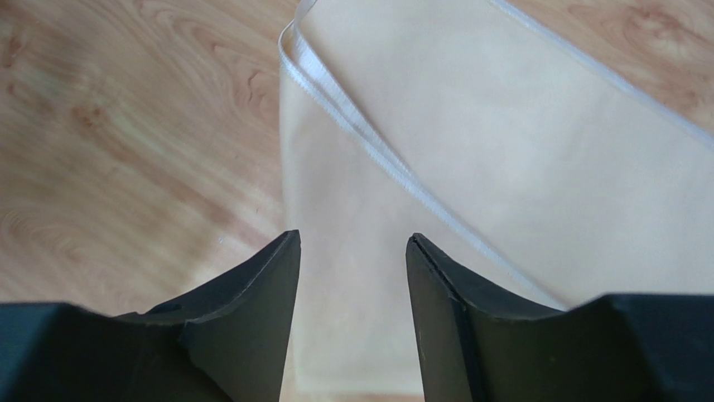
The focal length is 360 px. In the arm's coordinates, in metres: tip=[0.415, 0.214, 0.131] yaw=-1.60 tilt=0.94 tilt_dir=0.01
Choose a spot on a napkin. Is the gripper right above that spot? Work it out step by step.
Napkin: pixel (520, 151)
Going straight down, the gripper lands at: (363, 232)
Gap right in the image ≈ 0.113 m
Gap up in the image ≈ 0.057 m
Image right, in the arm's axes = (cos(yaw), sin(yaw)) = (cos(-1.60), sin(-1.60)) = (-0.029, -1.000)
Image up, in the arm's axes = (-sin(yaw), cos(yaw)) = (1.000, -0.029)
Move = gap right × image right + gap up × image up = 0.113 × (-0.029, -1.000) + 0.057 × (1.000, -0.029) = (0.054, -0.115) m
Target = tip + move = (0.415, 0.214) + (0.054, -0.115) = (0.469, 0.099) m
Distance to move = √(0.054² + (-0.115)²) = 0.127 m
Lined up (within 0.02 m)? 0.127 ≥ 0.02, so no
